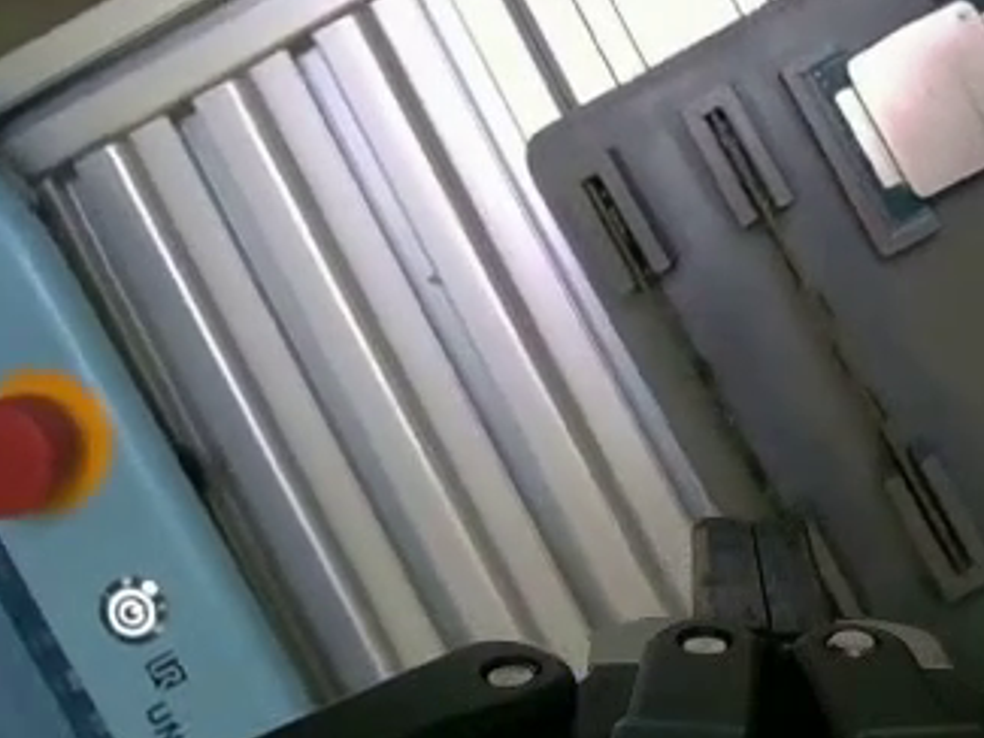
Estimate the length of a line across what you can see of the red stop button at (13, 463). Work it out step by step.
Actual size ≈ 2.9 cm
Edges: (13, 397), (13, 518)
Size in the image = 518 − 397 = 121 px
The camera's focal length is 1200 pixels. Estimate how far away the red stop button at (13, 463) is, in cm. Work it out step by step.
Distance = focal length × actual size ÷ size in the image = 1200 × 2.9 ÷ 121 = 28.8 cm
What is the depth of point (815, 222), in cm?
32.6
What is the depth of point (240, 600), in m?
0.309
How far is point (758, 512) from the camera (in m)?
0.329
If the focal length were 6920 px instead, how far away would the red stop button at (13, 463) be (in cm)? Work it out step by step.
Distance = focal length × actual size ÷ size in the image = 6920 × 2.9 ÷ 121 = 165.9 cm
